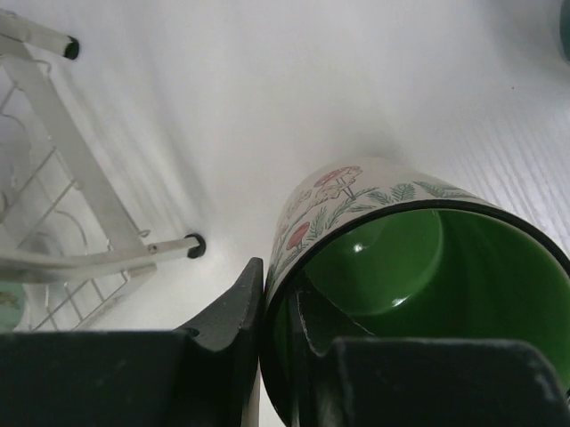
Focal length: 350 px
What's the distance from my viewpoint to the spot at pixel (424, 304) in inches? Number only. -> 6.6
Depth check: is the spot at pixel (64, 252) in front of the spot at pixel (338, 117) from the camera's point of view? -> no
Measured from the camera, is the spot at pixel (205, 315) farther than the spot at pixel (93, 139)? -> no
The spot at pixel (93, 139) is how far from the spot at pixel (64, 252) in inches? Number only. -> 5.4
